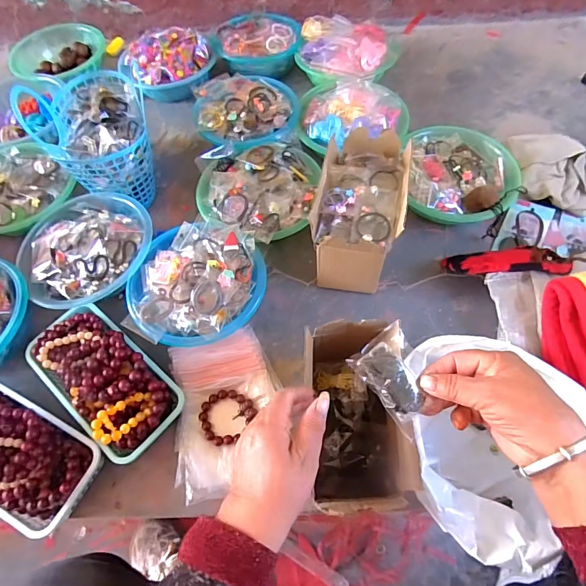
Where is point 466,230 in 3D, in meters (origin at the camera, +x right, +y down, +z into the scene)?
(0.334, -0.120, 0.744)

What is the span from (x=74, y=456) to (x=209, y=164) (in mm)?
543

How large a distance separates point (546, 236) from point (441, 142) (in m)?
0.27

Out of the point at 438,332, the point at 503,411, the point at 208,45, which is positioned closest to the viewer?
the point at 503,411

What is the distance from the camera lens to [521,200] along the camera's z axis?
762 mm

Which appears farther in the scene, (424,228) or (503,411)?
(424,228)

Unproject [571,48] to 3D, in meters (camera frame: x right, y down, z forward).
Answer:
(0.746, -0.655, 1.038)

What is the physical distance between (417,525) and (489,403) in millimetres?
522

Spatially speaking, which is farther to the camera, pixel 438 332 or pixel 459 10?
pixel 459 10

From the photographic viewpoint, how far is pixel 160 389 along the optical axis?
1.864ft

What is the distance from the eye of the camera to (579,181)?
0.78 meters

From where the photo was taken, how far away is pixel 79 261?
25.50 inches

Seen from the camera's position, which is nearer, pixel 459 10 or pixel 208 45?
pixel 208 45

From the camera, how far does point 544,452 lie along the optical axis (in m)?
0.27

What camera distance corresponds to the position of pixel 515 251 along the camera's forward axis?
2.093 ft

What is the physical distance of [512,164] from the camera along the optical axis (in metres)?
0.74

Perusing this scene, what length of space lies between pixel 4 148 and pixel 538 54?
1.32m

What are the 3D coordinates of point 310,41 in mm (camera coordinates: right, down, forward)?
(42, -618, 951)

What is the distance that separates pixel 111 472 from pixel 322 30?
103.5 cm

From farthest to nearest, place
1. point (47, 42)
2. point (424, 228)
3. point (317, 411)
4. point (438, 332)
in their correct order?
1. point (47, 42)
2. point (424, 228)
3. point (438, 332)
4. point (317, 411)

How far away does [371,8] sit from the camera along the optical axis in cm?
106.9

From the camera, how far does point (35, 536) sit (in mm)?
505

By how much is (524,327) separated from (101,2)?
1277mm
